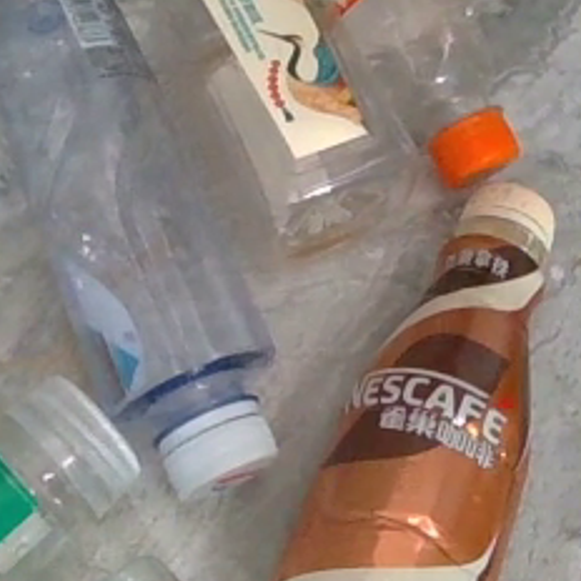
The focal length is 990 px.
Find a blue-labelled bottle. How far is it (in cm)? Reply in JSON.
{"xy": [176, 341], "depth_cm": 28.5}
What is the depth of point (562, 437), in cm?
33.4
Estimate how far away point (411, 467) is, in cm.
26.3
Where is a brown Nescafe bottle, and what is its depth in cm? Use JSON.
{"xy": [394, 557], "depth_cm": 24.9}
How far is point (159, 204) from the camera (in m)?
0.313
